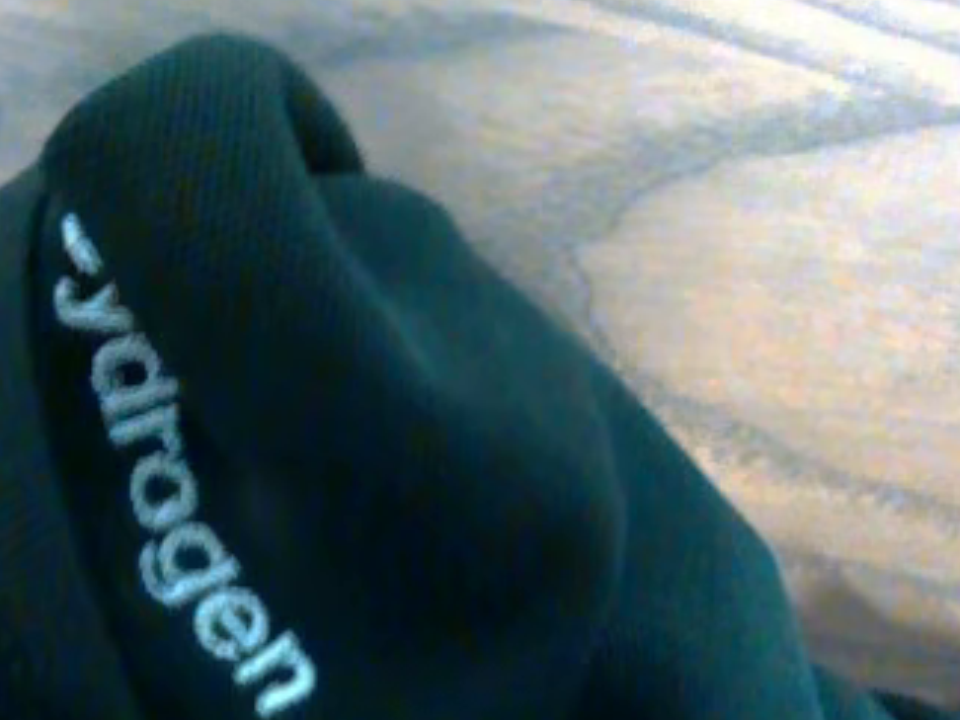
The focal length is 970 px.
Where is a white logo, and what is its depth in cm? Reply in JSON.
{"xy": [191, 570], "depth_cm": 8.1}
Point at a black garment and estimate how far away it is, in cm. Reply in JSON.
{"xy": [250, 389], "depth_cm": 7.9}
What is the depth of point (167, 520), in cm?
8.1
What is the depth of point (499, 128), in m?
0.142
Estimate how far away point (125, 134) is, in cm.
8.0
